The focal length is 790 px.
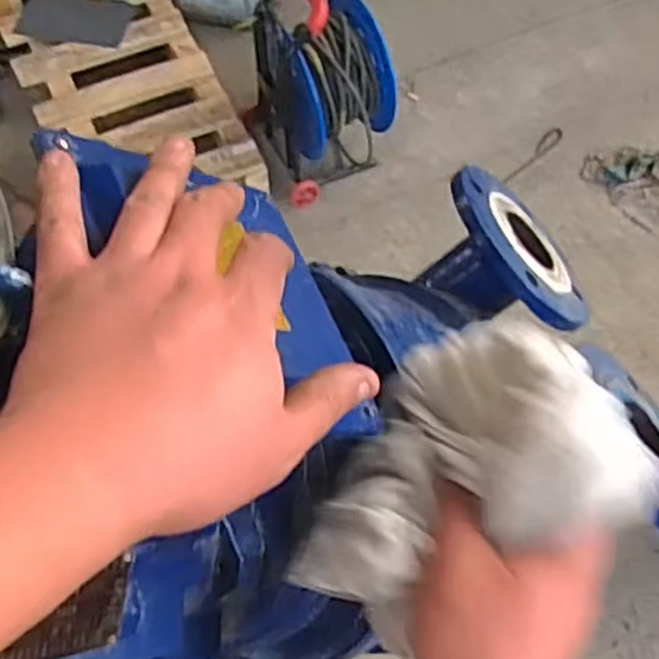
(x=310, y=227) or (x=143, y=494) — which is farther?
(x=310, y=227)

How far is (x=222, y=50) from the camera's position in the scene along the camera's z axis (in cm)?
221.2

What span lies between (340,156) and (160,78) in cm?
49.6

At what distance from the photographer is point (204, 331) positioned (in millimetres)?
277

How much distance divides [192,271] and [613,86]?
6.961 feet

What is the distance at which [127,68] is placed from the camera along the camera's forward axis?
2.06 meters

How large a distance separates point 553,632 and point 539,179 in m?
1.69

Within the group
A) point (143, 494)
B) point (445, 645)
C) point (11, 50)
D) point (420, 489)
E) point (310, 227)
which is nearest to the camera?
point (143, 494)

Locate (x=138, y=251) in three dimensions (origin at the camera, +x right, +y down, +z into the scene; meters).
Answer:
(-0.073, -0.030, 0.300)

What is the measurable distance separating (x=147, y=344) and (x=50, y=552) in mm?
76

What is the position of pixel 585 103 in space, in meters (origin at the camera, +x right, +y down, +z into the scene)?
(0.678, -0.595, 2.124)

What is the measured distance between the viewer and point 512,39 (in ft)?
7.30

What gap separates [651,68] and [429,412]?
81.97 inches

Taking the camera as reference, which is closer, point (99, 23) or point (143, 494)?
point (143, 494)

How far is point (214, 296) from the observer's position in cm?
29.1

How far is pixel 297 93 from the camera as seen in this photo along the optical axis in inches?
67.33

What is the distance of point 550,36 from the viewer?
7.288ft

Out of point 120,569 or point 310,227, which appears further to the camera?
point 310,227

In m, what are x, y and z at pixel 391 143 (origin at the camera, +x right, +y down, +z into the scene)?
(0.158, -0.478, 2.052)

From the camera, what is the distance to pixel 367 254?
1.87 m

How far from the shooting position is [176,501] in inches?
10.01

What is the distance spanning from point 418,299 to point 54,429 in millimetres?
515

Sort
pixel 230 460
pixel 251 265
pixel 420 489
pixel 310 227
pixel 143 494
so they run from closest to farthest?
1. pixel 143 494
2. pixel 230 460
3. pixel 251 265
4. pixel 420 489
5. pixel 310 227
